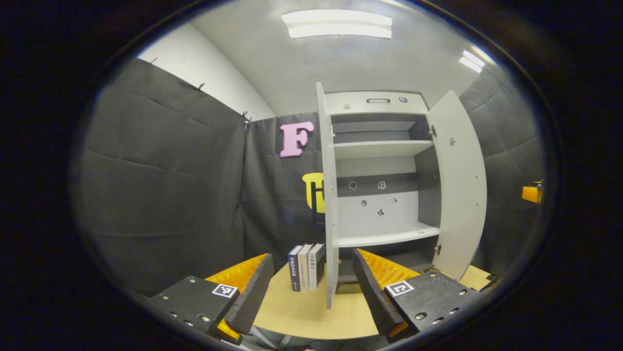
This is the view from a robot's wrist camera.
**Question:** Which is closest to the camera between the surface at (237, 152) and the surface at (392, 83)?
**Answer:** surface at (237, 152)

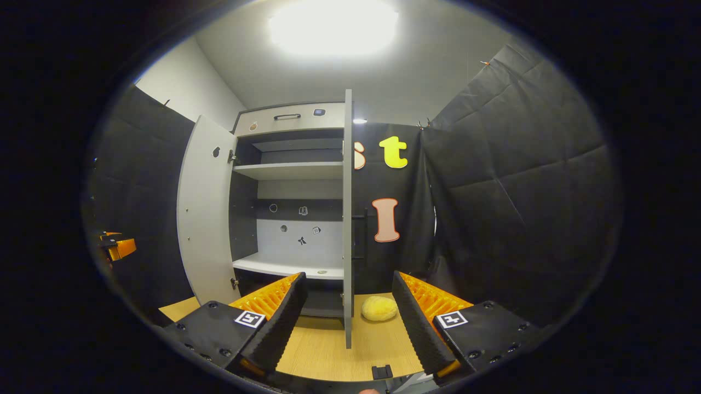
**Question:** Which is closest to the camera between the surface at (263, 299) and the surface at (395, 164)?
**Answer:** surface at (263, 299)

